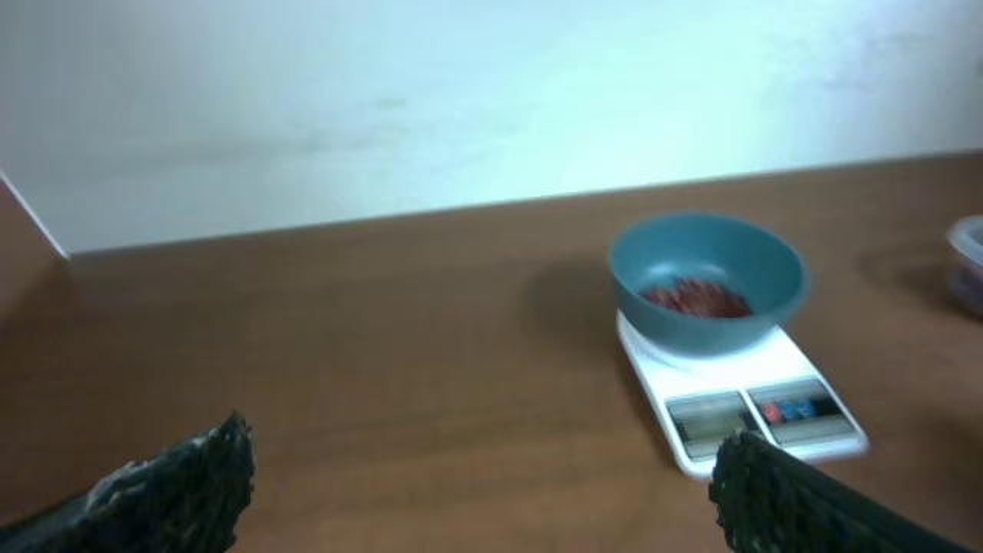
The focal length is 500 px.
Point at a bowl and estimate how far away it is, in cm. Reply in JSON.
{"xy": [708, 246], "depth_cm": 51.8}
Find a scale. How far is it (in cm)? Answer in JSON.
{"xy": [756, 390], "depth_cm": 43.2}
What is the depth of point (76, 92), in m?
0.613
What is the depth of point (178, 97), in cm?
63.1
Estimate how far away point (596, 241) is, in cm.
67.3
